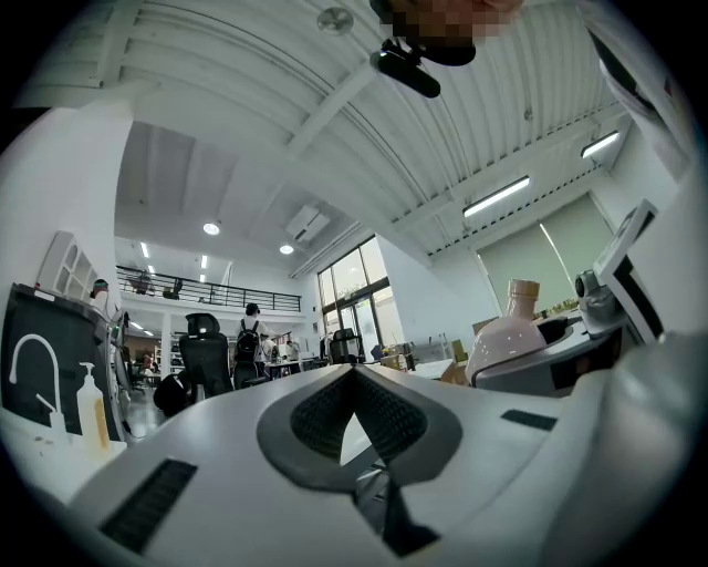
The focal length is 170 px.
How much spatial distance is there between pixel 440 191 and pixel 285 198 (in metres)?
4.769

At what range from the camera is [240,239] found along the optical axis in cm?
592.9

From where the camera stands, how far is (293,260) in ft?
24.649

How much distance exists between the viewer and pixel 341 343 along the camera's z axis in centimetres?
237.1

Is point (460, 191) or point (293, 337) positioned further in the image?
point (293, 337)

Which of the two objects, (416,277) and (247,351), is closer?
(247,351)

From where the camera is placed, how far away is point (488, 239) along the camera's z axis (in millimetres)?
3229

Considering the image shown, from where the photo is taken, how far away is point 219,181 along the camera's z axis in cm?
377.4

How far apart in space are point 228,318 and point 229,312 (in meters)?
0.202

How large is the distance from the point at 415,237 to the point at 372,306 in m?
2.850

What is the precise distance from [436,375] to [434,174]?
7.530ft

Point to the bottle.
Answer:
(511, 332)

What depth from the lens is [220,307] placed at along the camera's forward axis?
16.156 feet

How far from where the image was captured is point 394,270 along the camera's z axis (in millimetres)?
4752

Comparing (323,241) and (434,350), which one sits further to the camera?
(323,241)

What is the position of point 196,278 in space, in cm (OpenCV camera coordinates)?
(-632.5, -19.1, 530.9)

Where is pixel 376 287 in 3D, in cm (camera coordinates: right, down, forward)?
(77.1, 13.4, 535.2)

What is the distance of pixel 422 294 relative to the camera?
4115mm
